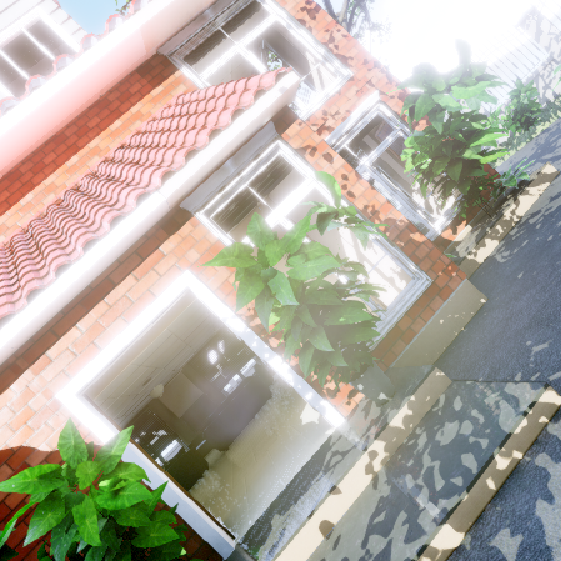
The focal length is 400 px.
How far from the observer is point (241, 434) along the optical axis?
955cm

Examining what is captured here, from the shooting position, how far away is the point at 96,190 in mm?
5310

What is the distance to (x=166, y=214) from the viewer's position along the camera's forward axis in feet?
14.1

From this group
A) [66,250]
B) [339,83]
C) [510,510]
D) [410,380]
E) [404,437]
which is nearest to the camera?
[510,510]

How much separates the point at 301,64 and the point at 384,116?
2681 mm

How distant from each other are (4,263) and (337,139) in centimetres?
540

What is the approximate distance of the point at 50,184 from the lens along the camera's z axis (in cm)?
639

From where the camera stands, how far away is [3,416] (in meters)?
3.63

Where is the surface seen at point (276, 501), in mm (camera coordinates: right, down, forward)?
(-34, 2137, 3634)

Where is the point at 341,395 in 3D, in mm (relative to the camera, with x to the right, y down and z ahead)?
(639, 1210, 4053)

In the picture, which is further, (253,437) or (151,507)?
(253,437)

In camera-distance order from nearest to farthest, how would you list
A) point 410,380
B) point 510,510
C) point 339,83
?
1. point 510,510
2. point 410,380
3. point 339,83

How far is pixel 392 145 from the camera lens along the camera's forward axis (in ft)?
28.4

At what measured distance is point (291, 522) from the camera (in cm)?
297

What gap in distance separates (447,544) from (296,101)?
22.8 ft

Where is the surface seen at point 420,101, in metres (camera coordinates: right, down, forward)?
(1.82, -2.28, 5.49)

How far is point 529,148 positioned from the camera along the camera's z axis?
10.8 metres

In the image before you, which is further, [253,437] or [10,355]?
[253,437]

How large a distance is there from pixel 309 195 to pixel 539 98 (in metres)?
12.0

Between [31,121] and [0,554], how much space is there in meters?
5.66

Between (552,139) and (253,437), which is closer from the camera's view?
(253,437)

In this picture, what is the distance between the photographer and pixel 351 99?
7.41 metres

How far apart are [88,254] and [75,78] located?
377 cm
